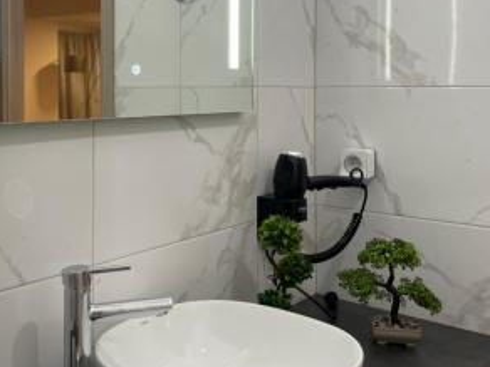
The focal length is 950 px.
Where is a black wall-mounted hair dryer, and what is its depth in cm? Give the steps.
Pixel: (297, 196)
Edge pixels: (274, 176), (358, 227)
Size in pixels = √((358 − 274)² + (227 − 176)²) = 98 px
Real size ≈ 20.0 cm
Distance = focal length × real size ÷ size in pixels = 950 × 20.0 ÷ 98 = 193.9 cm
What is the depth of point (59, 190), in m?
1.539
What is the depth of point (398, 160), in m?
2.010
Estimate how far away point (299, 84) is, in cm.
211.4
